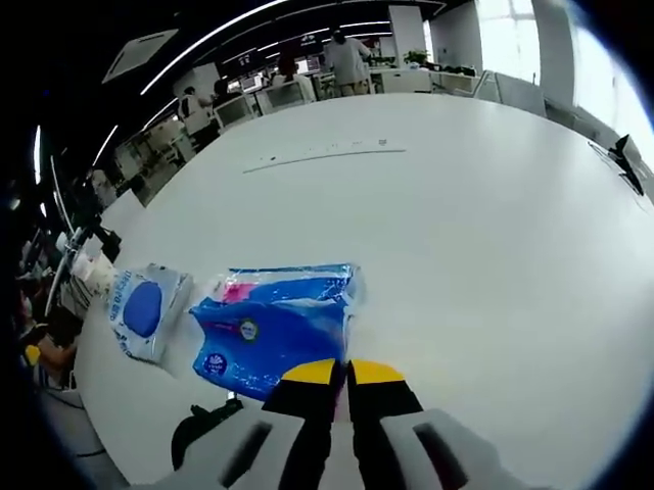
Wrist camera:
Depth to the surface at (x=355, y=322), please. (in millimeters) Number only.

147

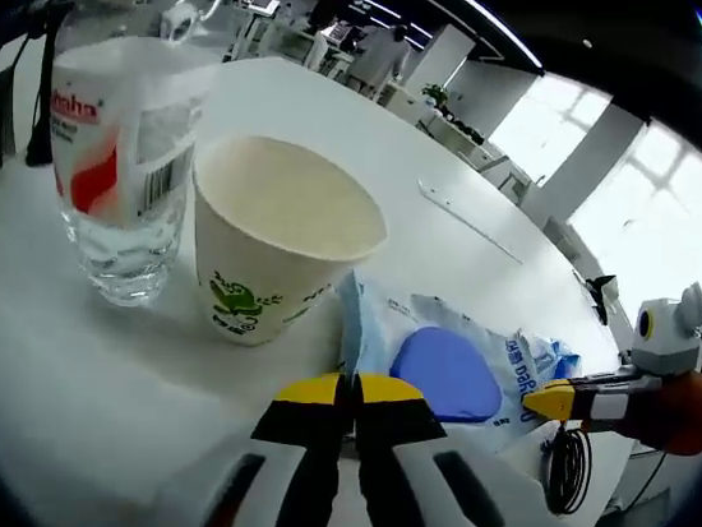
Depth to the surface at (x=272, y=73), please. (in millimeters) Number only.

483

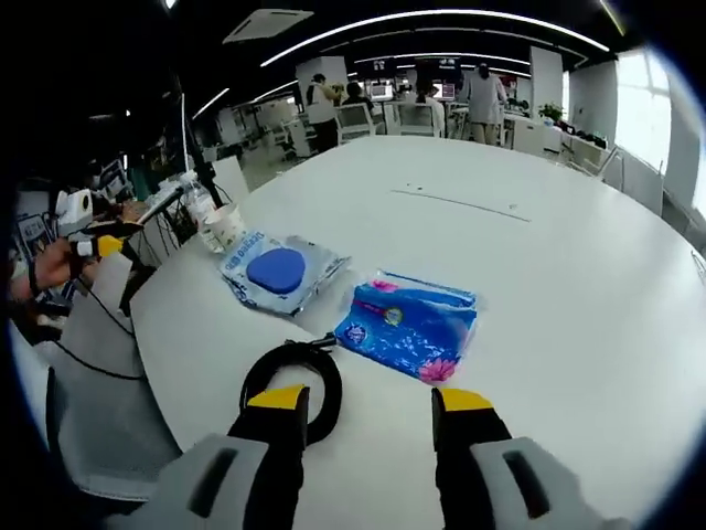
Depth to the surface at (x=405, y=78), please. (in millimeters) Number only.

2767

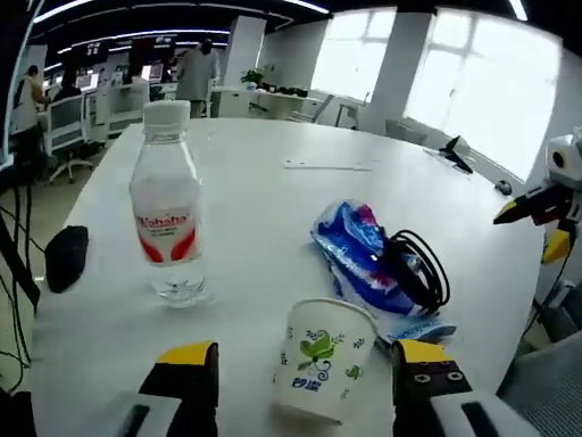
Depth to the surface at (x=401, y=114), please. (in millimeters) Number only.

2668

